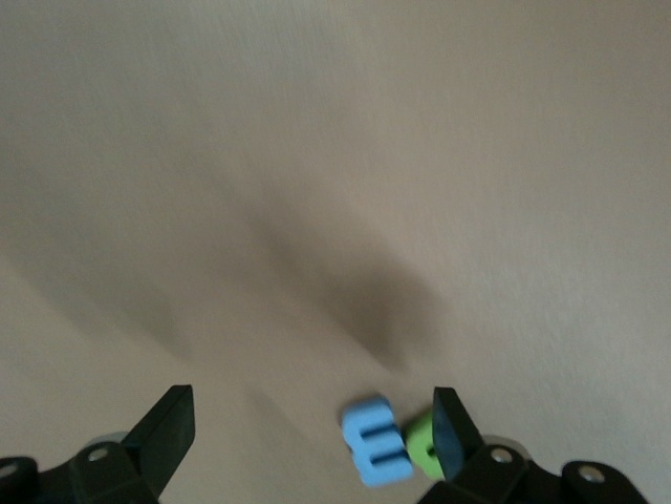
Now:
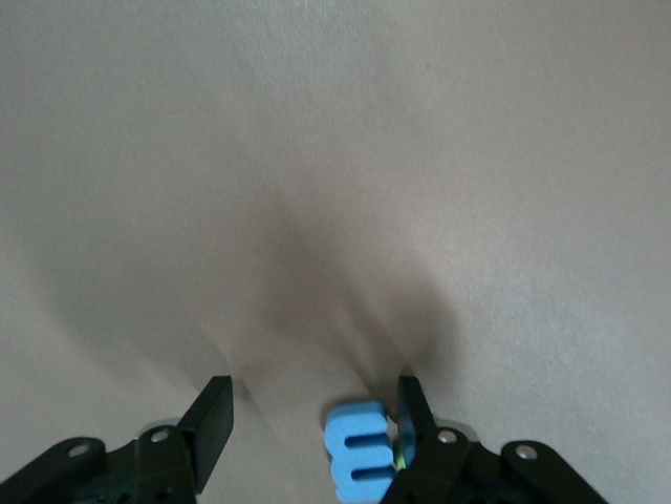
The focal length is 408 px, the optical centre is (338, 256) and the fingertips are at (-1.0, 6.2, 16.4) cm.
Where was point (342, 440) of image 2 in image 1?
[357, 431]
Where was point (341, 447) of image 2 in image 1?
[354, 436]
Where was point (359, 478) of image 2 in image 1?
[378, 464]
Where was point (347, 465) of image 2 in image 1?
[365, 453]
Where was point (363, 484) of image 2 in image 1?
[382, 469]
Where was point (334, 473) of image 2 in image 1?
[357, 462]
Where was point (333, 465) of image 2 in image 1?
[354, 456]
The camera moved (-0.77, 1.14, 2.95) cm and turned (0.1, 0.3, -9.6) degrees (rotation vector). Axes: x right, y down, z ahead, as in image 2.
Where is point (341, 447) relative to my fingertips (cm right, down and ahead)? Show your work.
Same point in image 1: (354, 436)
Lens distortion: small
Without the rotation = (354, 436) rotated by (-0.1, -0.3, 9.6) degrees = (322, 437)
Disparity in x = 322 - 341 = -19 px
Pixels from centre = 322 - 338 = -16 px
Depth = (focal length × move right - pixels from centre × move ahead) / disparity = (408 × (-0.77) - (-16) × 2.95) / (-19) = (-314.16 - (-47.2)) / (-19) = -266.96 / (-19) = 14.1 cm
Right of the camera = (x - centre x) × depth / focal length = (341 - 338) × 14.1 / 408 = 0.1 cm
Down from the camera = (y - centre y) × depth / focal length = (447 - 256) × 14.1 / 408 = 6.6 cm
From the fingertips = (right, down, depth) - fingertips = (0.1, 6.6, 14.1) - (-1.0, 6.2, 16.4) = (1.1, 0.4, -2.3) cm
Would the fingertips close on that exact spot? yes
